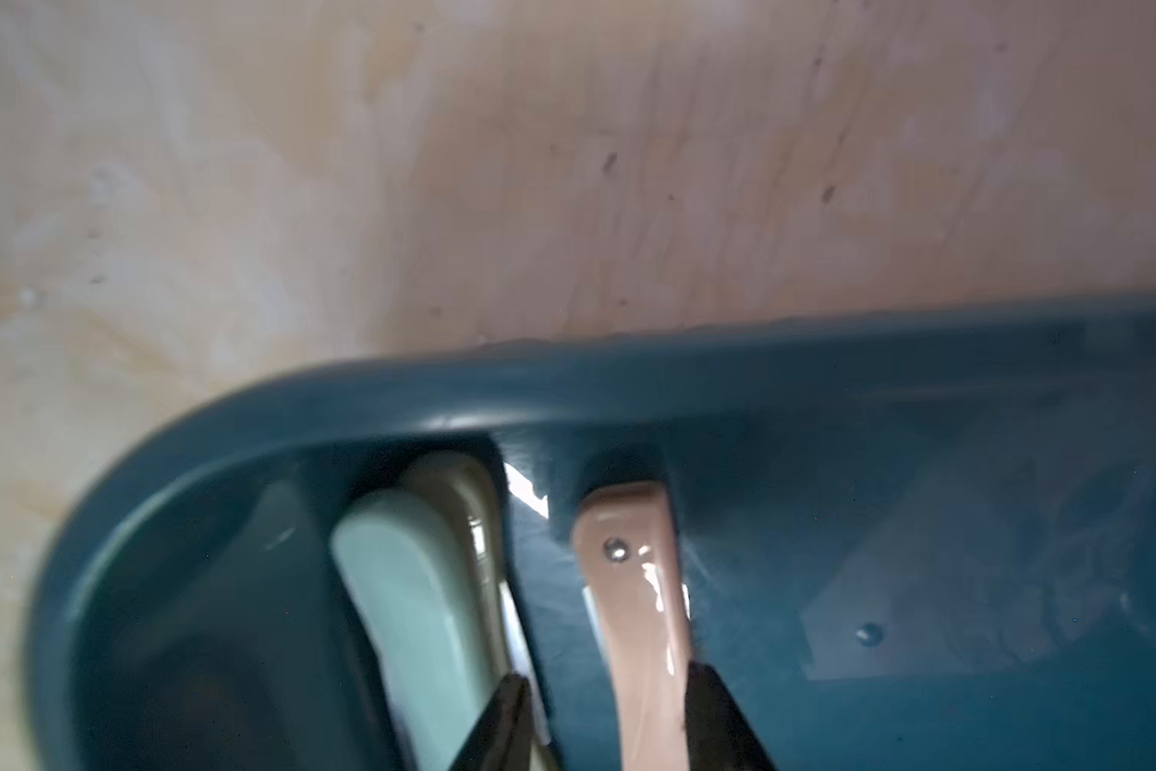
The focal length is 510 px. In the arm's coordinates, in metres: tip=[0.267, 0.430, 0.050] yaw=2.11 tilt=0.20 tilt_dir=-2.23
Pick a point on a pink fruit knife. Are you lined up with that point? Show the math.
Pink fruit knife: at (640, 639)
Where the gripper would land: (620, 644)
Gap right in the image ~ 0.005 m
Gap up in the image ~ 0.002 m
Image right, in the arm's axes = (cos(yaw), sin(yaw)) = (cos(2.11), sin(2.11)) = (-0.513, 0.858)
Image up, in the arm's axes = (-sin(yaw), cos(yaw)) = (-0.858, -0.513)
Move = gap right * image right + gap up * image up = 0.005 * (-0.513, 0.858) + 0.002 * (-0.858, -0.513) = (-0.004, 0.003) m
Target = tip + move = (0.267, 0.430) + (-0.004, 0.003) = (0.263, 0.433) m
Length of the move = sqrt((-0.004)**2 + 0.003**2) = 0.005 m
Lined up (within 0.02 m)? 0.005 < 0.02, so yes
